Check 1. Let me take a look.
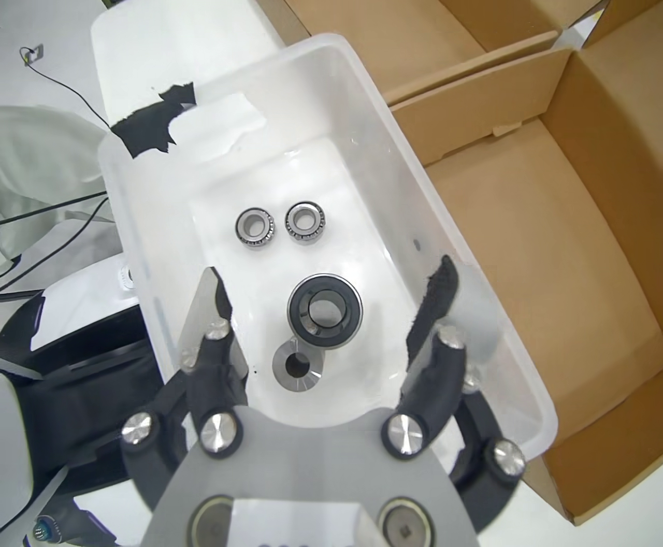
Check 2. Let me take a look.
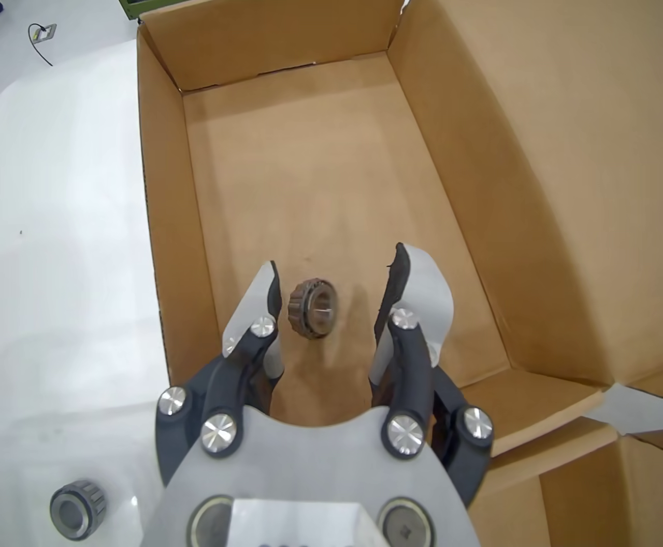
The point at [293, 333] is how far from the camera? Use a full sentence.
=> Along the camera's viewing axis, the point at [293, 333] is 17.6 cm out.
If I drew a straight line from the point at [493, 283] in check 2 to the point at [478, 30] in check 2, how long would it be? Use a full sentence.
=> The distance from the point at [493, 283] in check 2 to the point at [478, 30] in check 2 is 17.2 cm.
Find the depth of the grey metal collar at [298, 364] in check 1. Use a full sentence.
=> Relative to the camera, the grey metal collar at [298, 364] in check 1 sits at a depth of 17.8 cm.
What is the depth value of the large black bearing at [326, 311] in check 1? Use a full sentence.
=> The distance from the camera to the large black bearing at [326, 311] in check 1 is 17.0 cm.
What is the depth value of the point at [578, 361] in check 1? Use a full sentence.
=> Looking through the camera, the point at [578, 361] in check 1 is about 20.3 cm away.
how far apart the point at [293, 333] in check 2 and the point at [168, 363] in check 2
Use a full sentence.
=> The actual distance between the point at [293, 333] in check 2 and the point at [168, 363] in check 2 is close to 8.1 cm.
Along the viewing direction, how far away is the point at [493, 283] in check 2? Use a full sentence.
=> Along the camera's viewing axis, the point at [493, 283] in check 2 is 16.8 cm out.
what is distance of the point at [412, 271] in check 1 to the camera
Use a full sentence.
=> The point at [412, 271] in check 1 is at a depth of 21.9 cm.
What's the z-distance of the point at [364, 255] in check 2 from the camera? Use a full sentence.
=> The point at [364, 255] in check 2 sits 18.7 cm from the camera.
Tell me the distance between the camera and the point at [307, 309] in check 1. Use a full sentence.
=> The distance between the lens and the point at [307, 309] in check 1 is 16.8 cm.
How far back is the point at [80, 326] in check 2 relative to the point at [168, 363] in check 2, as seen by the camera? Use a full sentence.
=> How much farther the point at [80, 326] in check 2 is than the point at [168, 363] in check 2 from the camera: 7.0 cm.
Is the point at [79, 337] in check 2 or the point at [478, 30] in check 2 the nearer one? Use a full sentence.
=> Of the two, the point at [79, 337] in check 2 and the point at [478, 30] in check 2, the one nearest the camera is the point at [478, 30] in check 2.
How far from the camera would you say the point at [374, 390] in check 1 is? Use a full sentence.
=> In camera coordinates, the point at [374, 390] in check 1 has a depth of 21.9 cm.
